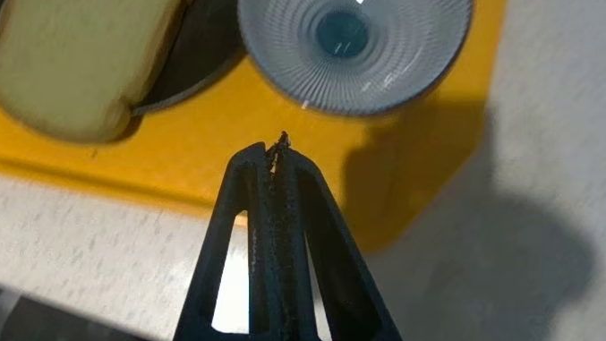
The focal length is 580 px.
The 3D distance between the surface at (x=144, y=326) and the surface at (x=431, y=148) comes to 18.6 cm.
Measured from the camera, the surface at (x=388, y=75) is 30.0 cm away.
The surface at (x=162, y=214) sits 32.7 cm from the camera.
